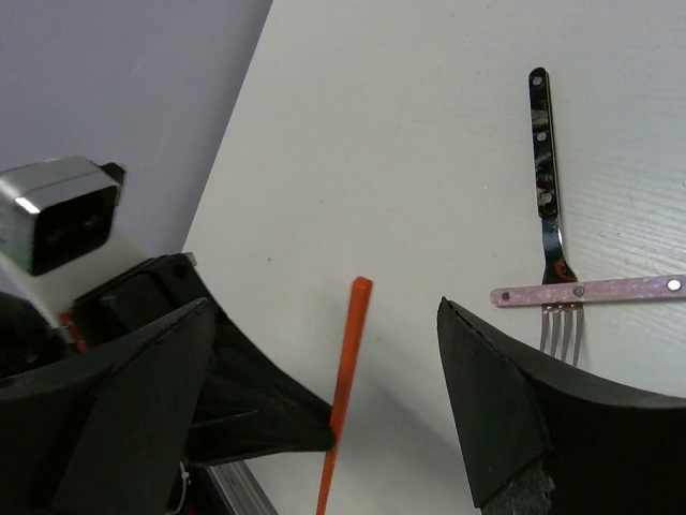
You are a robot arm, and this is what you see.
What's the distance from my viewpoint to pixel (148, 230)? The depth is 696 mm.
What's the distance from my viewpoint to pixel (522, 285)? The depth is 283 mm.
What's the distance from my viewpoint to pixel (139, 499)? The depth is 95 mm.
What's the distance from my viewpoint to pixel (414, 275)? The depth is 349 mm.
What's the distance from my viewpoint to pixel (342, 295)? The depth is 405 mm.
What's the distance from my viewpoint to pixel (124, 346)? The depth is 98 mm.
